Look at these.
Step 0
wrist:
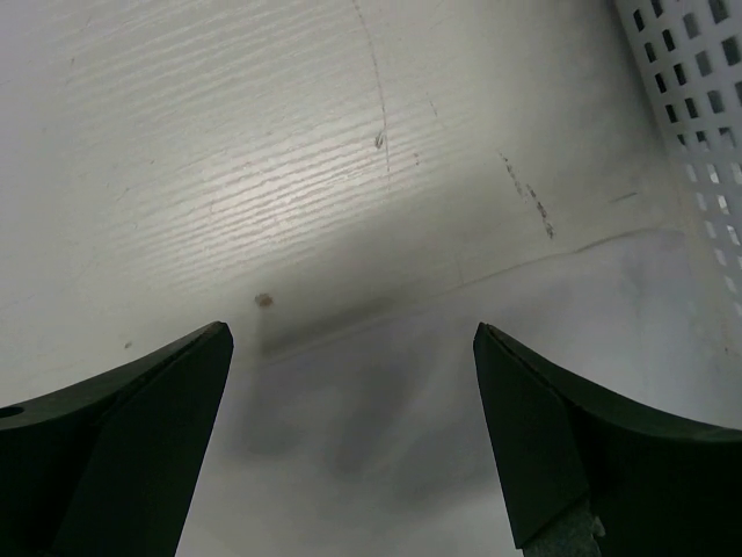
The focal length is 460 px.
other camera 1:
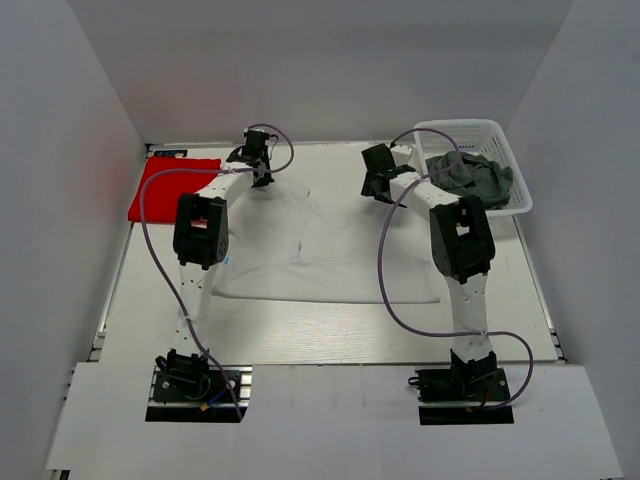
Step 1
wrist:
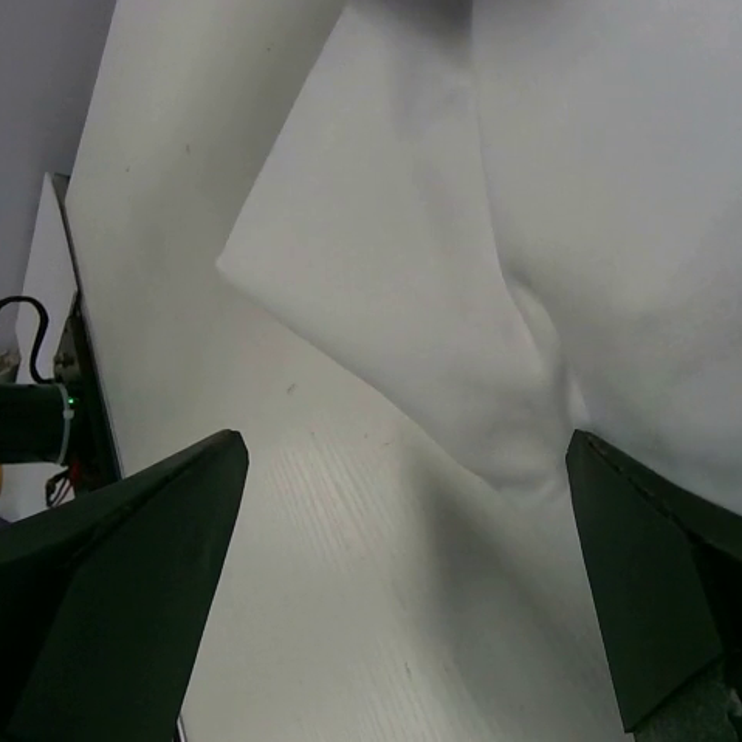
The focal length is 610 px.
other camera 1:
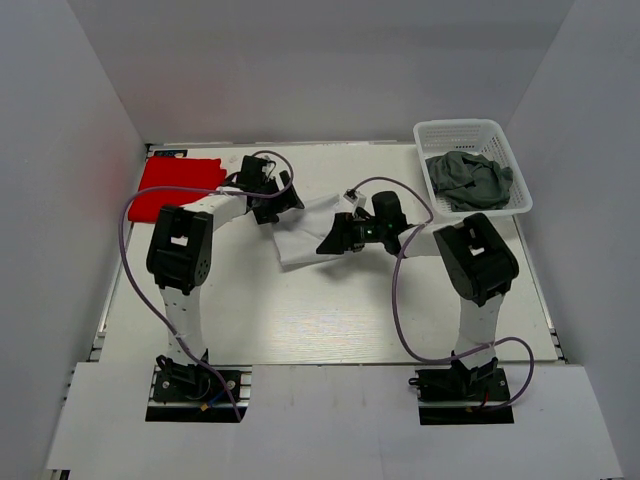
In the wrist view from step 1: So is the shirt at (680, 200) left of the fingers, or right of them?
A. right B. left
A.
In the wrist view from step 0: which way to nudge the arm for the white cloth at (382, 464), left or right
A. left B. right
B.
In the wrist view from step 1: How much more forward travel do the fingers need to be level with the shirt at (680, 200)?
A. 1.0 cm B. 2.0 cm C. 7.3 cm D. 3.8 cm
D.
